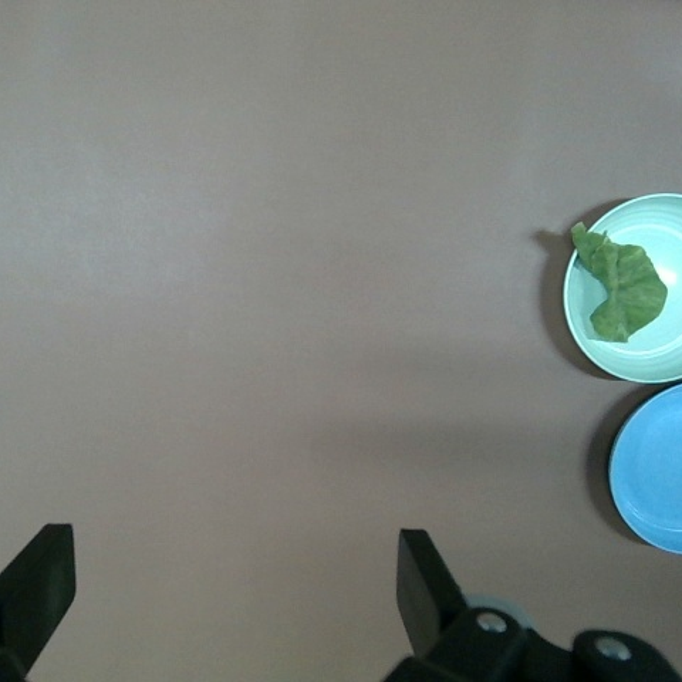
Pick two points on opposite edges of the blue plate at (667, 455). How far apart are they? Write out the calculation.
True span ≈ 17.7 cm
Edges: (665, 391), (665, 549)
Span in the image = 549 - 391 = 158 px
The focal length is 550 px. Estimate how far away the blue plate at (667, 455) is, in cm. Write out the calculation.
Distance from the camera = focal length × true span / span in the image = 550 × 17.7 / 158 = 61.6 cm
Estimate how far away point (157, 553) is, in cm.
62.9
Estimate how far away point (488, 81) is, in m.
0.572
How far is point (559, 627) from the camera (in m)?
0.636
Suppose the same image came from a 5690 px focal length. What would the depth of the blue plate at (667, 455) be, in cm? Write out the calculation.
Distance from the camera = focal length × true span / span in the image = 5690 × 17.7 / 158 = 637.4 cm
